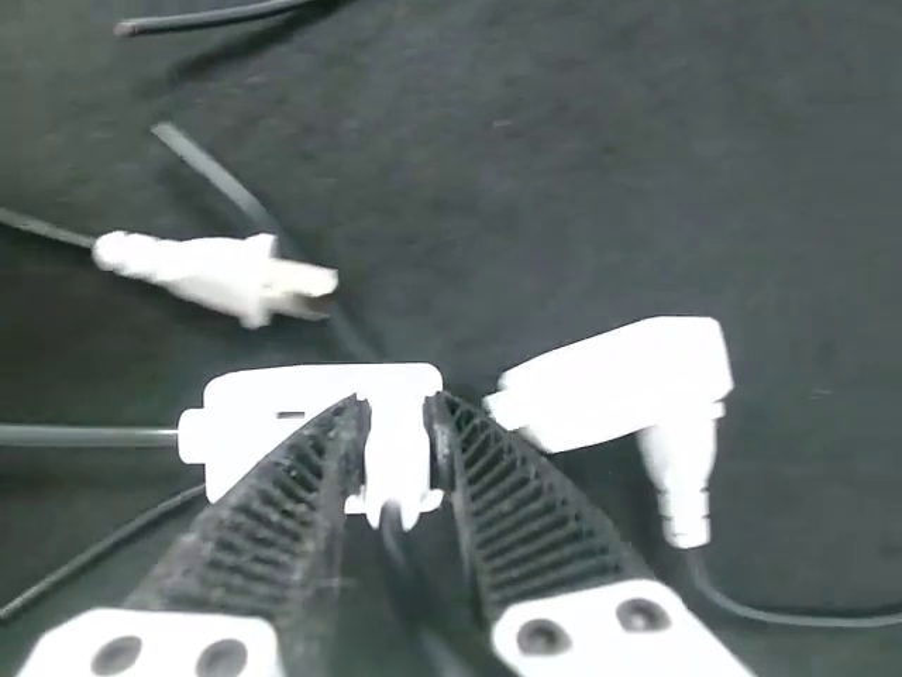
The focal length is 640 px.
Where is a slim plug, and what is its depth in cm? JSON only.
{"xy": [212, 267], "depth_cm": 14.8}
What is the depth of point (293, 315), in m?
0.162
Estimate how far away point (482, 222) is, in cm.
17.7
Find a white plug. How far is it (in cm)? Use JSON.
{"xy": [398, 459], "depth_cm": 12.2}
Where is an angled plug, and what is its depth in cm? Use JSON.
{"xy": [620, 382], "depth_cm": 15.8}
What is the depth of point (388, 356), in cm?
17.1
